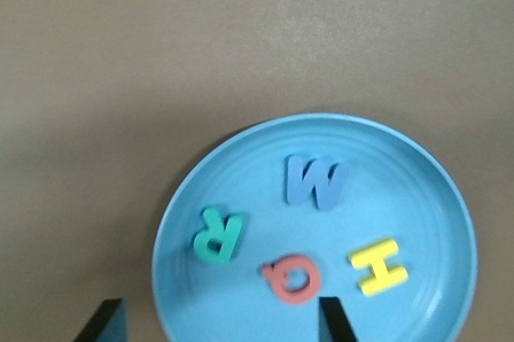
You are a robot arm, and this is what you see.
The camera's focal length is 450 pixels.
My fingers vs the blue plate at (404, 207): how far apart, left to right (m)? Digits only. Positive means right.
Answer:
0.109
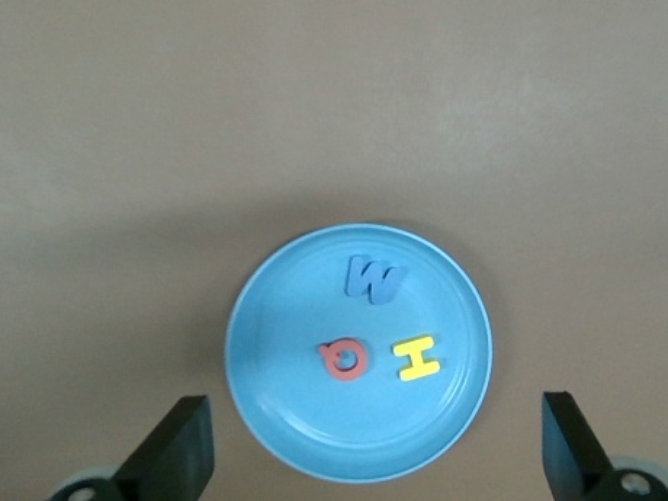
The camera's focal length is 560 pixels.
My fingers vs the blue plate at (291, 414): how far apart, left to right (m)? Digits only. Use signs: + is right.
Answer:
-0.082
